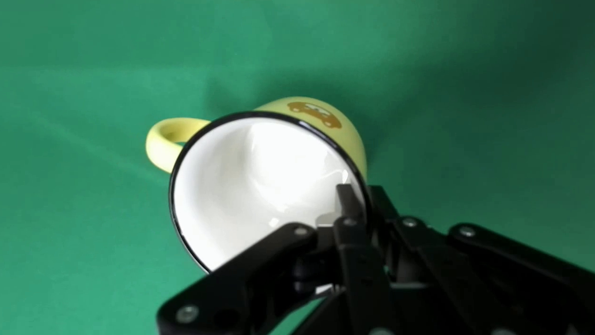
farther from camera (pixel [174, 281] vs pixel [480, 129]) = pixel [174, 281]
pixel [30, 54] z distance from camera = 257 mm
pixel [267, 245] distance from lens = 111 mm
